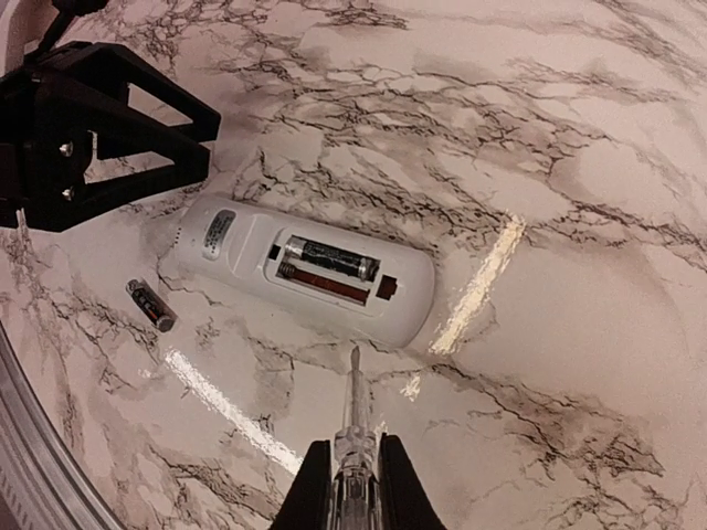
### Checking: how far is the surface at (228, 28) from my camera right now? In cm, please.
27.8 centimeters or so.

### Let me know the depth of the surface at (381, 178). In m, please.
0.199 meters.

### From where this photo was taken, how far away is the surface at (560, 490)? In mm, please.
134 millimeters or so.

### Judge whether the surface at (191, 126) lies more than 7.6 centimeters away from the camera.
Yes.

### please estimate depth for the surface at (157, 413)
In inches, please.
It's 7.5 inches away.

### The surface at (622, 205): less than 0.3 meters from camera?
Yes.

